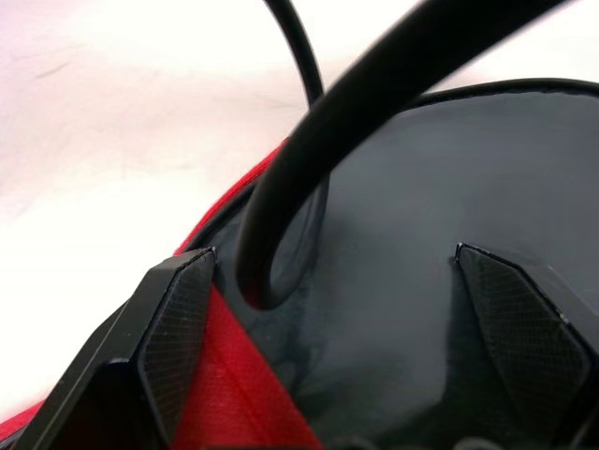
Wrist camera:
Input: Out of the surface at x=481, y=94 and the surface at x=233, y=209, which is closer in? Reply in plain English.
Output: The surface at x=233, y=209, by the look of it.
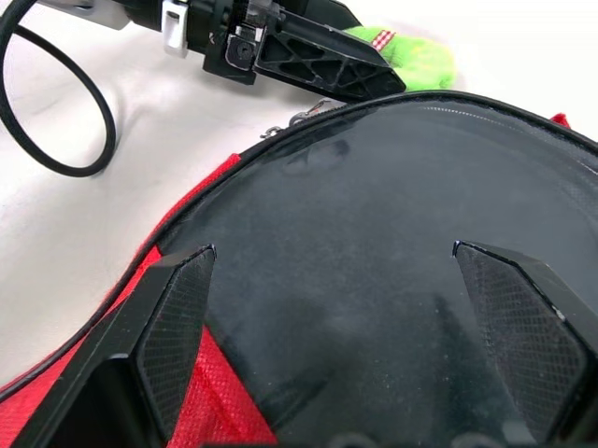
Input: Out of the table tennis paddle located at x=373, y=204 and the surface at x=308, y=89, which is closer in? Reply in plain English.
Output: The table tennis paddle located at x=373, y=204, by the look of it.
